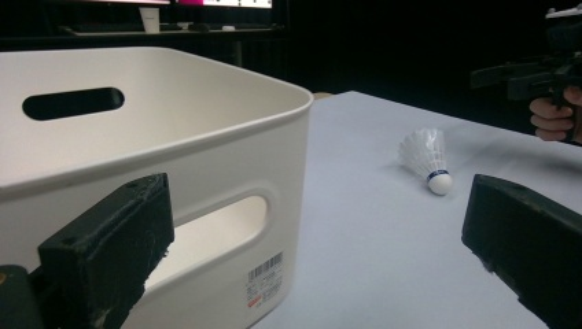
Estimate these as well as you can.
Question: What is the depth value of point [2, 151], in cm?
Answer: Close to 26.2 cm.

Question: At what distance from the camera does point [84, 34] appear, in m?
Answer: It's 1.003 m away.

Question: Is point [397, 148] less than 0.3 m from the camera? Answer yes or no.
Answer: No.

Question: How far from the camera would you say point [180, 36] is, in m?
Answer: Point [180, 36] sits about 1.137 m away.

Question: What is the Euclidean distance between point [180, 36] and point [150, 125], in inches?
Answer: ~37.7 in

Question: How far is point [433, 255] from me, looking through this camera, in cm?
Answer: Approximately 26.6 cm.

